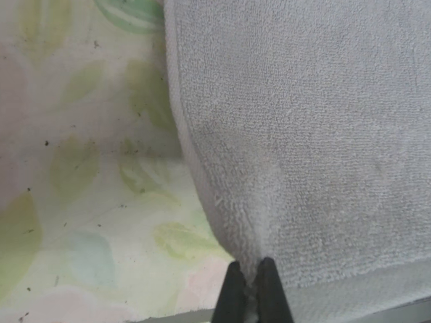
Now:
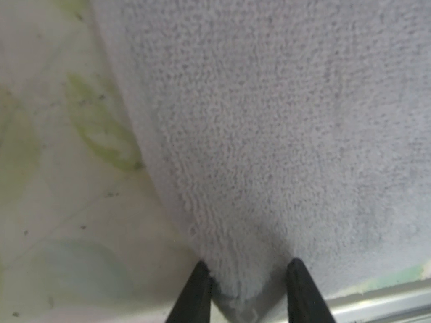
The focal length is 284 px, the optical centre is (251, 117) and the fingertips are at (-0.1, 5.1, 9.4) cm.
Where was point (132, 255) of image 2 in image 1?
[120, 250]
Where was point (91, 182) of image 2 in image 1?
[114, 196]
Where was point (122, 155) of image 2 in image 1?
[136, 183]
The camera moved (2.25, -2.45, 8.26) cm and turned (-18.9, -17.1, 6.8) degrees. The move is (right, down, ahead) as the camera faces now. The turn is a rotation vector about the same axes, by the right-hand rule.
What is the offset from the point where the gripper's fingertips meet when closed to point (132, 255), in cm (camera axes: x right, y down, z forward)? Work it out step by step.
Same point in image 1: (120, 250)
Lens distortion: small
Without the rotation = (120, 250) rotated by (18.9, 17.1, -6.8) degrees = (229, 149)
Disparity in y = 149 − 255 = -106 px
Pixels from centre = 149 − 117 = 32 px
Depth = (focal length × move down − pixels from centre × move ahead) ÷ disparity = (284 × (-2.45) − 32 × 8.26) ÷ (-106) = (-695.8 − 264.32) ÷ (-106) = -960.12 ÷ (-106) = 9.1 cm
Right of the camera ≈ -3.8 cm
Down from the camera ≈ 4.1 cm
Offset = (right, down, depth) − fingertips = (-3.8, 4.1, 9.1) − (-0.1, 5.1, 9.4) = (-3.7, -1.0, -0.3) cm
Between the fingers? maybe
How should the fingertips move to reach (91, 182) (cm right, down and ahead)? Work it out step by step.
Same point in image 1: (114, 196)
Lens distortion: small
Without the rotation = (114, 196) rotated by (18.9, 17.1, -6.8) degrees = (215, 106)
Disparity in x = 215 − 91 = 124 px
Pixels from centre = 215 − 251 = -36 px
Depth = (focal length × move right − pixels from centre × move ahead) ÷ disparity = (284 × 2.25 − (-36) × 8.26) ÷ 124 = (639 − (-297.36)) ÷ 124 = 936.36 ÷ 124 = 7.6 cm
Right of the camera = (x − centre x) × depth ÷ focal length = (91 − 251) × 7.6 ÷ 284 = -4.3 cm
Down from the camera = (y − centre y) × depth ÷ focal length = (182 − 117) × 7.6 ÷ 284 = 1.7 cm
Offset = (right, down, depth) − fingertips = (-4.3, 1.7, 7.6) − (-0.1, 5.1, 9.4) = (-4.2, -3.4, -1.8) cm
Between the fingers? no
